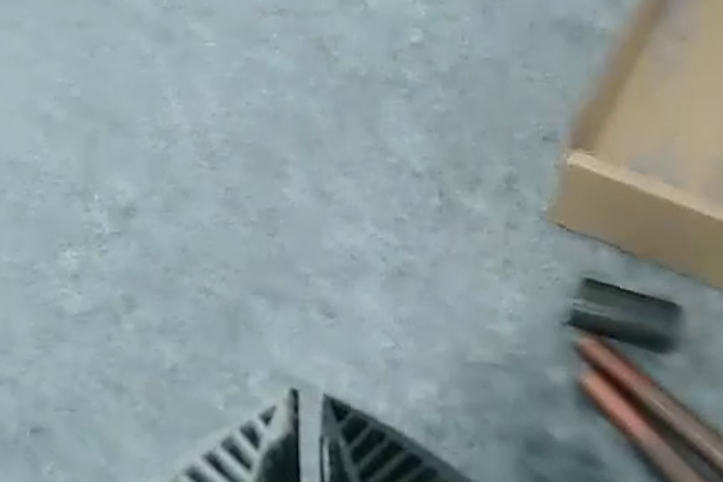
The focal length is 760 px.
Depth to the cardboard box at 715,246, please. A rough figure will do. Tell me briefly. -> The cardboard box at 715,246 has a depth from the camera of 0.24 meters.
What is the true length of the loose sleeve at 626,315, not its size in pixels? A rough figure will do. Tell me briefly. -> The overall length of the loose sleeve at 626,315 works out to 0.03 meters.
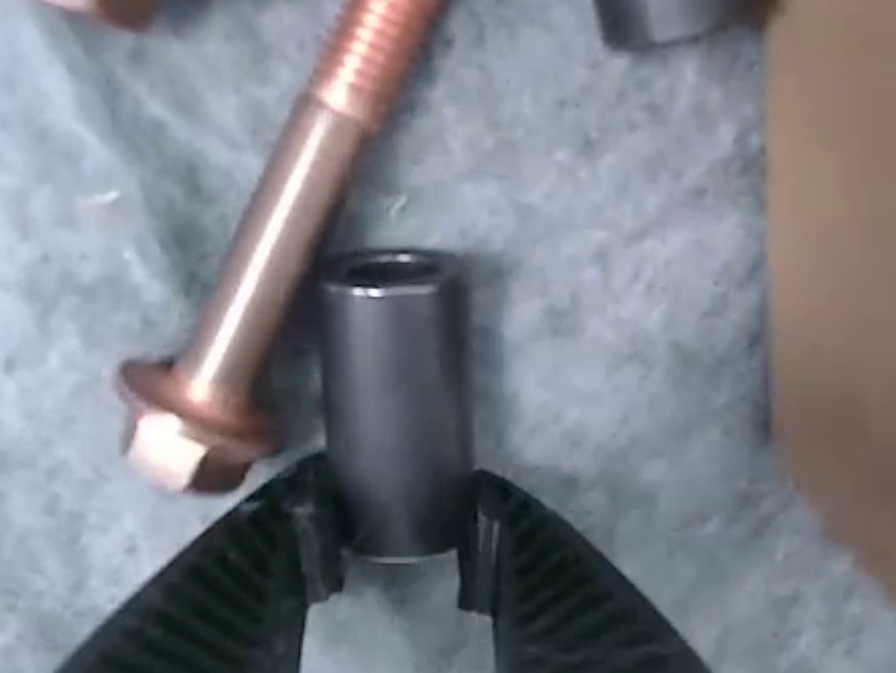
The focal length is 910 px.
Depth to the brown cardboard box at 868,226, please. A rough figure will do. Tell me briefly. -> The brown cardboard box at 868,226 has a depth from the camera of 0.09 meters.
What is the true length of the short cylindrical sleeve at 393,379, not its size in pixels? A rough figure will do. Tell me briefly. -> The overall length of the short cylindrical sleeve at 393,379 works out to 0.04 meters.
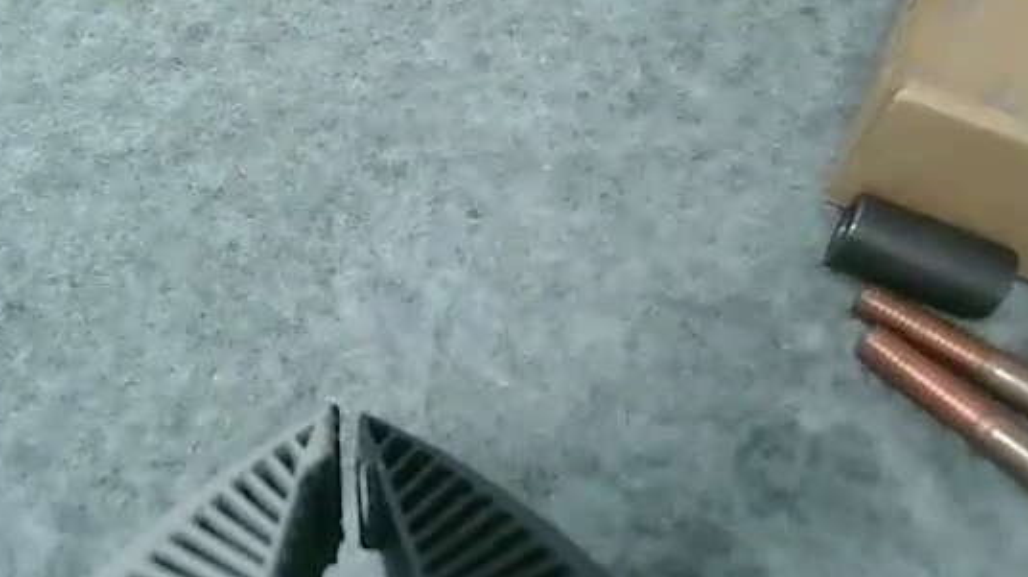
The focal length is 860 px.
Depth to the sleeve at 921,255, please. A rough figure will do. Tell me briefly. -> The sleeve at 921,255 has a depth from the camera of 0.18 meters.
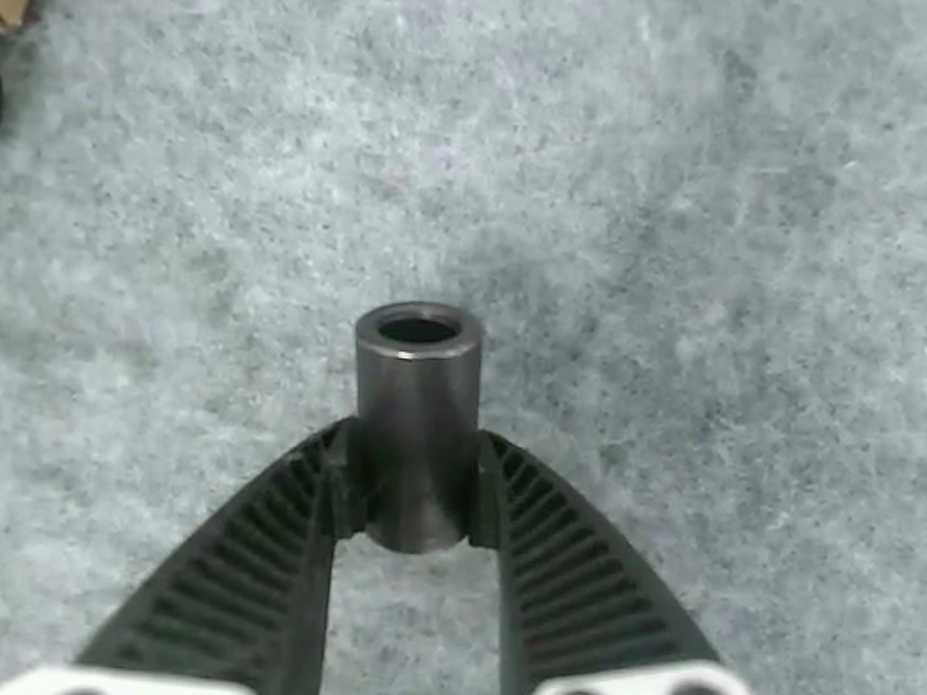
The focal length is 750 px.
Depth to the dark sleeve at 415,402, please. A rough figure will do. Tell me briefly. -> The dark sleeve at 415,402 has a depth from the camera of 0.11 meters.
